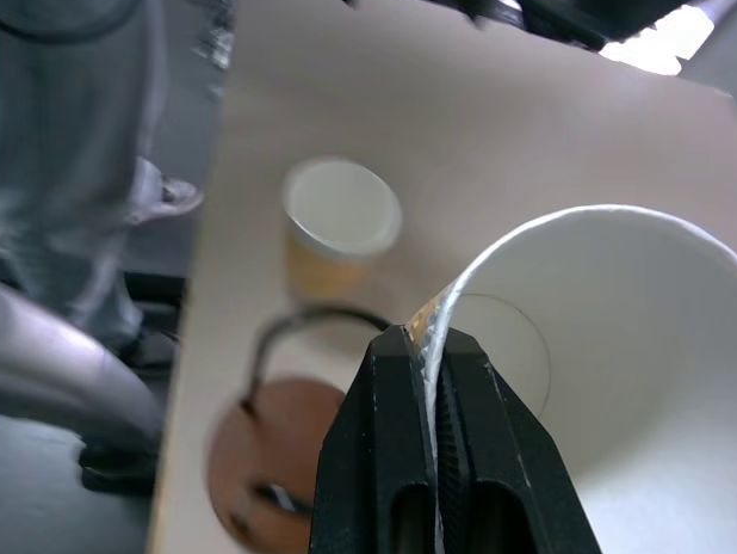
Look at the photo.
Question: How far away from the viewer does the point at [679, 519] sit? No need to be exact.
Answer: 0.11 metres

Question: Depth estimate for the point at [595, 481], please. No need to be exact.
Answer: 0.12 metres

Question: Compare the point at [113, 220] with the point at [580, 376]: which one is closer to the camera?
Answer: the point at [580, 376]

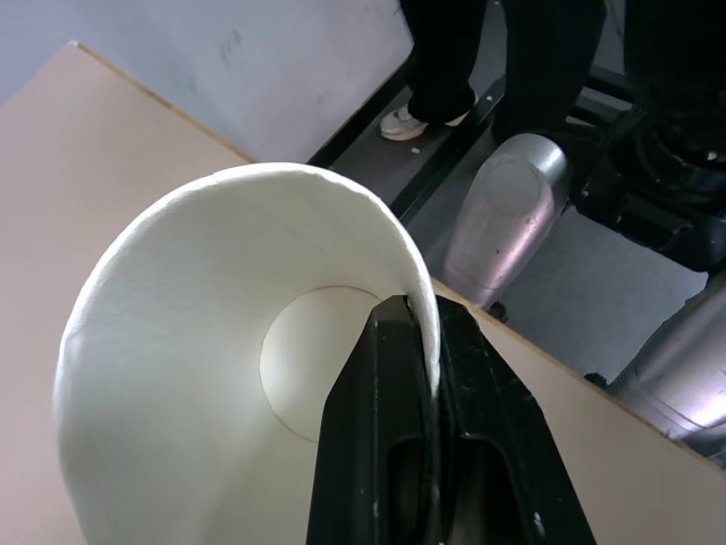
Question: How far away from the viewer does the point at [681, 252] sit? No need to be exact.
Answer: 0.33 metres

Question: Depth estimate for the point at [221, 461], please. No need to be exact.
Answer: 0.11 metres

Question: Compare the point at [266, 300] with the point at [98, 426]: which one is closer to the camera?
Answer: the point at [98, 426]

